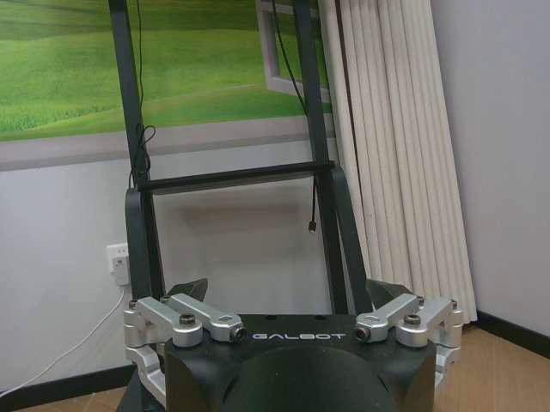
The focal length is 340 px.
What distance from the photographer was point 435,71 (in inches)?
41.74

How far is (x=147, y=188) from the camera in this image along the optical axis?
773 mm

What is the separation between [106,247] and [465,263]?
1.130 meters

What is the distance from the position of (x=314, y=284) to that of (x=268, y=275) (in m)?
0.161

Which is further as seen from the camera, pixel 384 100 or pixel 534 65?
pixel 384 100

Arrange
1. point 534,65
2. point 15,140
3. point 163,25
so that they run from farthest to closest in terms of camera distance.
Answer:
point 163,25 → point 15,140 → point 534,65

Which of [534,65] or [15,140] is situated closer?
[534,65]

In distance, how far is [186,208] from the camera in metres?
1.059

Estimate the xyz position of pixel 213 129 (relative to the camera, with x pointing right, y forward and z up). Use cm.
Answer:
(-18.3, 107.3, 25.5)

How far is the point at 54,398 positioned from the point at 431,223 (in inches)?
49.42

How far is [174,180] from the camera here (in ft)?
2.497

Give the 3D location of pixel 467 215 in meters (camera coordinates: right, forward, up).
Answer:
(0.642, 1.091, -0.023)

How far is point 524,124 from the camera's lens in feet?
2.827

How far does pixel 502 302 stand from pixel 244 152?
921 millimetres

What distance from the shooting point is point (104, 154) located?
100.9cm

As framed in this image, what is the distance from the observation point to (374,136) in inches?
40.23

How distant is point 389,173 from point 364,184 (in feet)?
0.285

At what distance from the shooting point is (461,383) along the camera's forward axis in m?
0.827

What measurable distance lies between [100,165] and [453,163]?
1.099 metres

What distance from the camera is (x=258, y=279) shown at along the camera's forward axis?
1104 millimetres

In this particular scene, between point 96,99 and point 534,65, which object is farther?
point 96,99

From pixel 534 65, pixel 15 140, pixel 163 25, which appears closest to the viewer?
pixel 534 65

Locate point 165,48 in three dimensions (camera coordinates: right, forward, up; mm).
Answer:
(-329, 1040, 502)
